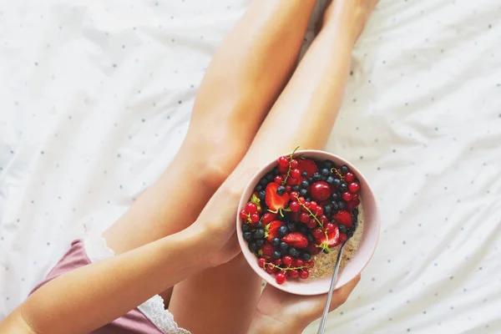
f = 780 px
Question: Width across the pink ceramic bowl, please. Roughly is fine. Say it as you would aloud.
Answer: fifteen centimetres

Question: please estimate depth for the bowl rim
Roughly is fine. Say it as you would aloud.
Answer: eighty-four centimetres

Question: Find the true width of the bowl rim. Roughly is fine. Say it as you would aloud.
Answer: fifteen centimetres

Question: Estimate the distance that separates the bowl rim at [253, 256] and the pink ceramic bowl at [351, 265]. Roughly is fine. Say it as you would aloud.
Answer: eleven centimetres

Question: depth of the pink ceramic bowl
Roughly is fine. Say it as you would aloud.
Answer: eighty-five centimetres

